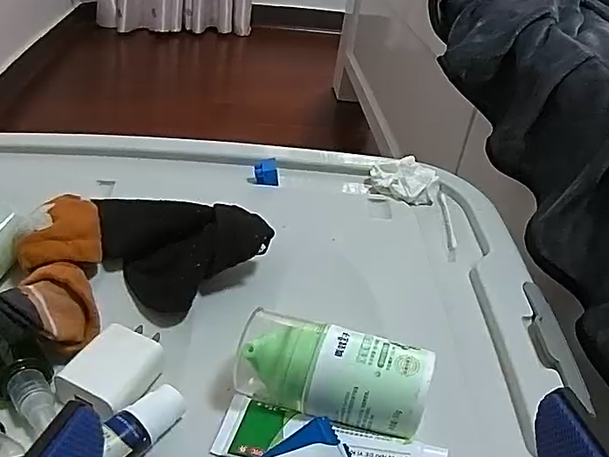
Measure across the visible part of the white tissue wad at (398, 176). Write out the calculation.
Actual size ≈ 5.9 cm
Endpoints: (371, 168), (437, 189)
Size in the image = sqrt((437 - 371)^2 + (189 - 168)^2) = 69 px
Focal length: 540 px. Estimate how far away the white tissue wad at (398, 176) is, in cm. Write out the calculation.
Depth = focal length * actual size / size in the image = 540 * 5.9 / 69 = 46.2 cm
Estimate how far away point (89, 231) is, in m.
0.323
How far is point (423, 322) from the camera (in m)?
0.343
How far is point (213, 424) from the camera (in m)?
0.265
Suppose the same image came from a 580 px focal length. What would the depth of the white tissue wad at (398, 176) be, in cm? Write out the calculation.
Depth = focal length * actual size / size in the image = 580 * 5.9 / 69 = 49.6 cm
